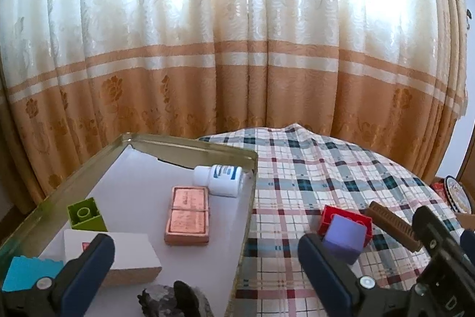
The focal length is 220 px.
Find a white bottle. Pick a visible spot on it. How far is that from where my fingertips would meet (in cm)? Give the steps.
Where the fingertips would meet: at (204, 230), depth ≈ 13.1 cm
White bottle: at (222, 180), depth ≈ 25.0 cm
Forward = object depth - fingertip depth = 25.0 - 13.1 = 11.9 cm
Right of the fingertips ≈ 2.0 cm
Down from the fingertips ≈ -2.5 cm
Distance = √(forward² + right² + down²) = √(11.9² + 2.0² + (-2.5)²) = 12.3 cm
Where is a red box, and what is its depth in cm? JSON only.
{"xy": [325, 216], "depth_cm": 21.5}
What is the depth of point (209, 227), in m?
0.227
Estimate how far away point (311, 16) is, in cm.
39.2
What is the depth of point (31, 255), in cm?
16.3
